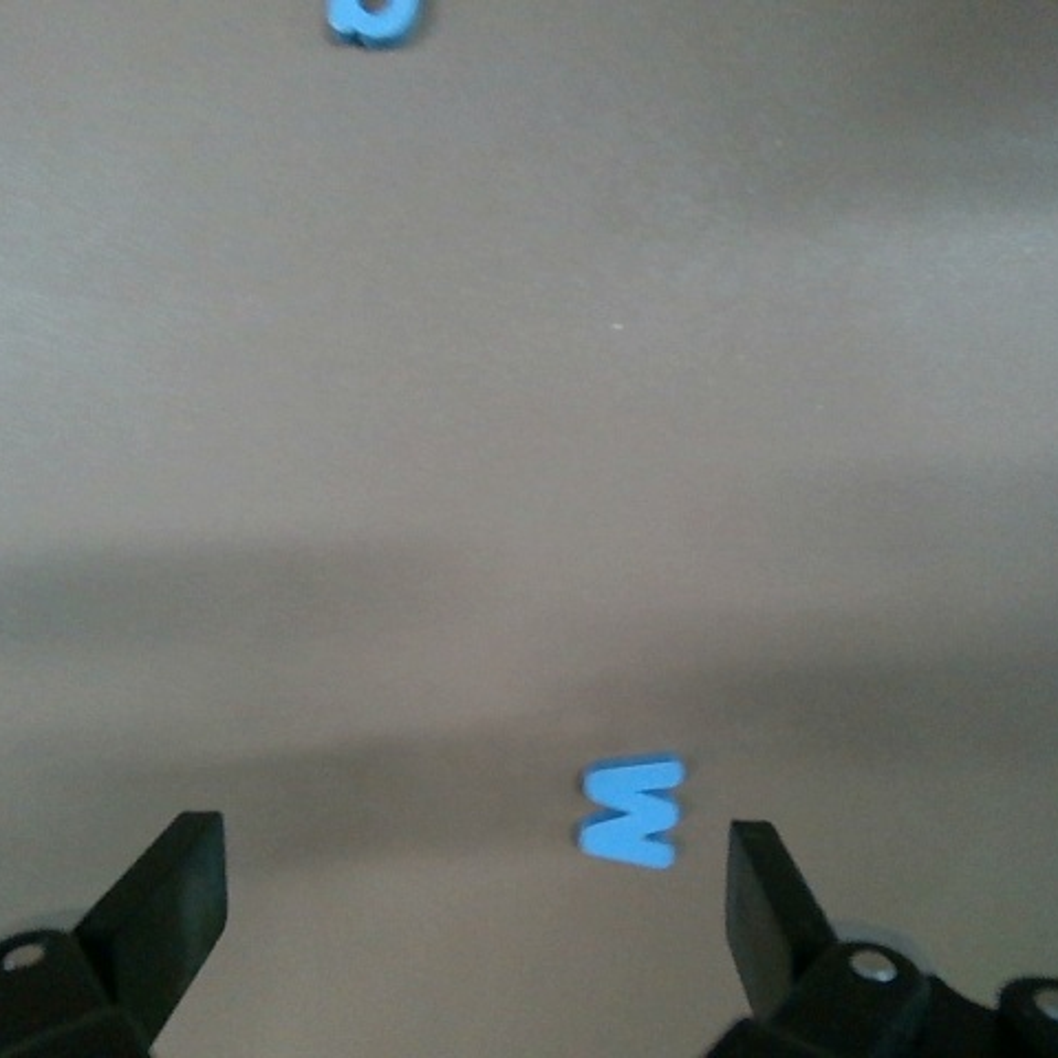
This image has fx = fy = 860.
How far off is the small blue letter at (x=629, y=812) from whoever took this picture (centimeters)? 28.1cm
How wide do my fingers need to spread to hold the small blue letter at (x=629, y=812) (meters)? 0.028m
